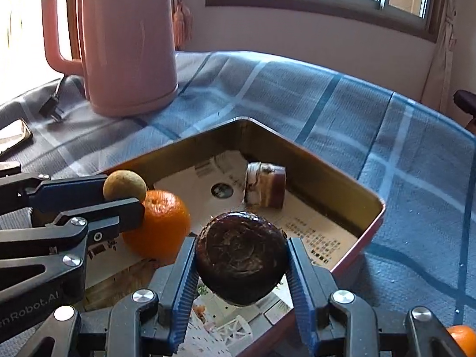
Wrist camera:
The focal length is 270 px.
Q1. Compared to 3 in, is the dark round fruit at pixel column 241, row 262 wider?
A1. no

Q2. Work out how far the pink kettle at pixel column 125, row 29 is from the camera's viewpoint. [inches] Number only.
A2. 11.0

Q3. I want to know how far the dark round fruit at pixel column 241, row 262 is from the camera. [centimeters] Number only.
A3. 10.1

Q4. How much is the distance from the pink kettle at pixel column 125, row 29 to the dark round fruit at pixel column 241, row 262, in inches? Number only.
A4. 12.3

